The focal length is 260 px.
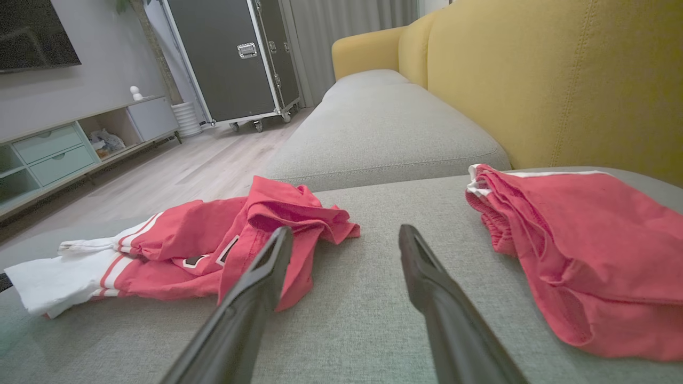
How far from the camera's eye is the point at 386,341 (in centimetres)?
16.7

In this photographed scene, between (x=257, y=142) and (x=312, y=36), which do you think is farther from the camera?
(x=312, y=36)

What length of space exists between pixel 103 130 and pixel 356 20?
2.745 meters

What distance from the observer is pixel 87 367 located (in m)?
0.183

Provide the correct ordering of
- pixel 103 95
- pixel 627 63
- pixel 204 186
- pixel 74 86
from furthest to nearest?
1. pixel 103 95
2. pixel 74 86
3. pixel 204 186
4. pixel 627 63

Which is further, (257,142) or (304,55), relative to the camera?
(304,55)

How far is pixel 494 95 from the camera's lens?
61.8 cm

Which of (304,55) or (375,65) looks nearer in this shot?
(375,65)

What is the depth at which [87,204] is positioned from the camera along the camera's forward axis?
5.464ft

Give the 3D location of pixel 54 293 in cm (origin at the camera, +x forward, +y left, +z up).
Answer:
(19.4, 22.3, -6.2)

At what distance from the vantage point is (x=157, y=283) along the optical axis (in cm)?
21.3

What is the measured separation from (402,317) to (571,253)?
0.108 m

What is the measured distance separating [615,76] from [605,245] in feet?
1.320

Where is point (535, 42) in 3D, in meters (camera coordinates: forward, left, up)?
(0.453, -0.345, 0.306)

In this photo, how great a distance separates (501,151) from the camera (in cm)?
54.1

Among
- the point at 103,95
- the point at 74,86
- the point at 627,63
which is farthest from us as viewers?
the point at 103,95

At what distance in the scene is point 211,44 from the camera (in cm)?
218.4

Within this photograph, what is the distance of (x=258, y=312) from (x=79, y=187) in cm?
284.5

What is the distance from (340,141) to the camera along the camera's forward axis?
634mm

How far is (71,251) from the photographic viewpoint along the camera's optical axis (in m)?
0.240

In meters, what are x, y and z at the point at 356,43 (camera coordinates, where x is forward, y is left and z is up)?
(2.344, -0.132, 1.530)

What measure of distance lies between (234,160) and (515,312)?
2.001 meters

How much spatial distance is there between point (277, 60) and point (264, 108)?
19.25 inches
